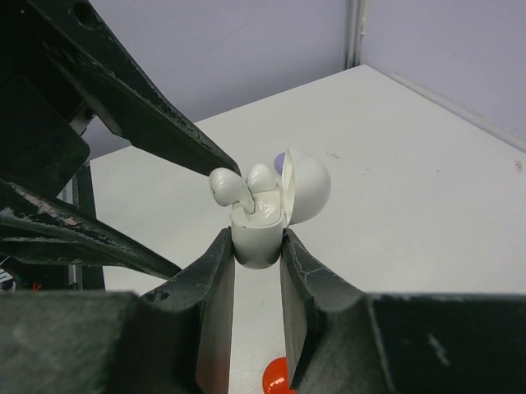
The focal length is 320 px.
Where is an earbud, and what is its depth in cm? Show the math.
Pixel: (228, 188)
Edges: (210, 183), (251, 195)
Apparent size = sqrt((251 - 210)**2 + (195 - 183)**2) = 43 px
Actual size ~ 1.7 cm
Depth = focal length * actual size / apparent size = 320 * 1.7 / 43 = 12.7 cm
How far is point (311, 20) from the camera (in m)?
0.739
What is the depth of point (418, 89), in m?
0.693
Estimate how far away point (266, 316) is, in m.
0.397
